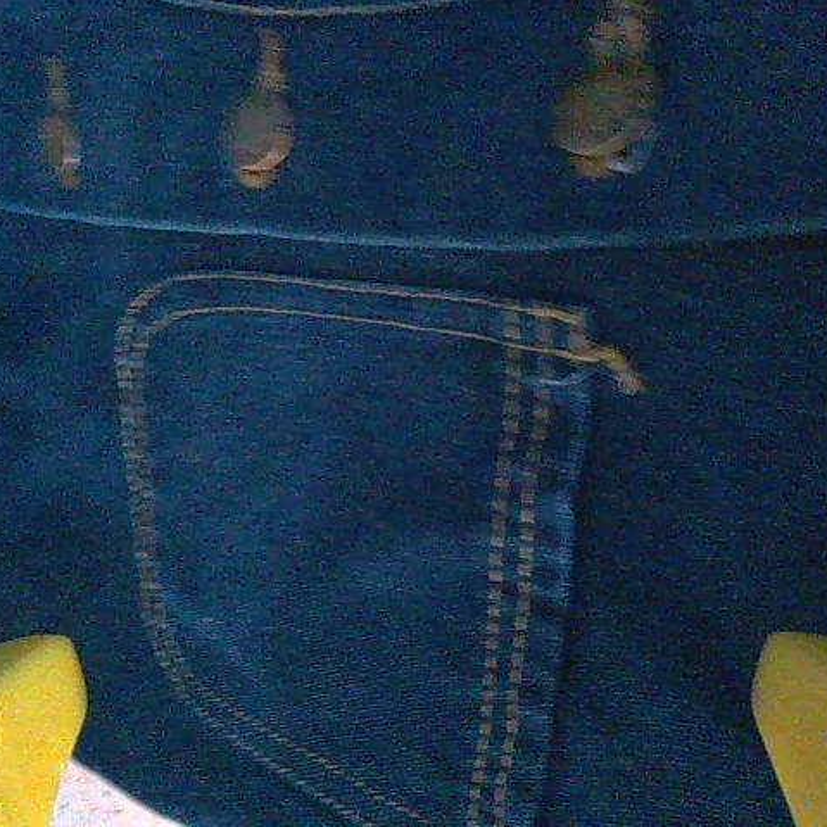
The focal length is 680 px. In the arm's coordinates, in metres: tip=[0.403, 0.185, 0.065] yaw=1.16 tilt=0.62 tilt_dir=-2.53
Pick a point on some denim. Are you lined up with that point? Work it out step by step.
Denim: at (294, 446)
Where the gripper would land, going straight down: (538, 565)
Gap right in the picture ≈ -0.059 m
Gap up in the picture ≈ 0.019 m
Picture right, in the arm's axes = (cos(yaw), sin(yaw)) = (cos(1.16), sin(1.16)) = (0.399, 0.917)
Picture up, in the arm's axes = (-sin(yaw), cos(yaw)) = (-0.917, 0.399)
Move = gap right × picture right + gap up × picture up = -0.059 × (0.399, 0.917) + 0.019 × (-0.917, 0.399) = (-0.041, -0.047) m
Goal = tip + move = (0.403, 0.185) + (-0.041, -0.047) = (0.362, 0.138) m
Distance to move = √((-0.041)² + (-0.047)²) = 0.062 m
Lined up (within 0.02 m)? 0.062 ≥ 0.02, so no
